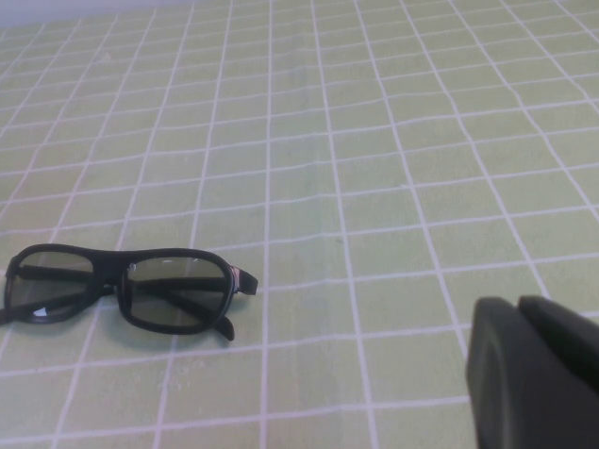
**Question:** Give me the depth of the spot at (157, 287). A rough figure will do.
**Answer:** About 34 centimeters.

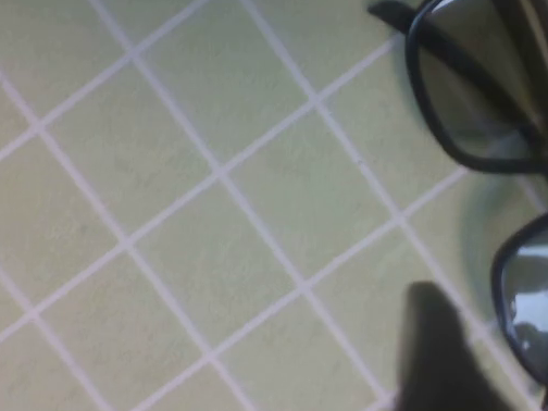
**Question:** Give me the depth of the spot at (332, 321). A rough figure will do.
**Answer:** About 24 centimeters.

